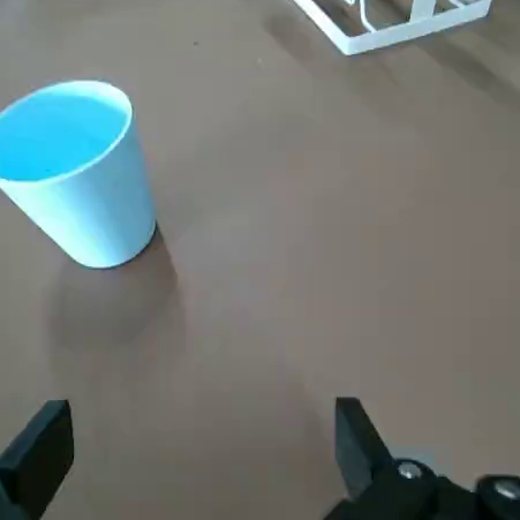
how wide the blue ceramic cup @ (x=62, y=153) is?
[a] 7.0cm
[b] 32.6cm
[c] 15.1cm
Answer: a
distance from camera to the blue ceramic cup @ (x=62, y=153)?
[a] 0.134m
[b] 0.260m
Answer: b
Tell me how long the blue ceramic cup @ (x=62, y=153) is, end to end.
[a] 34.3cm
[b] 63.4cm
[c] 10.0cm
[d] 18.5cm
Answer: c
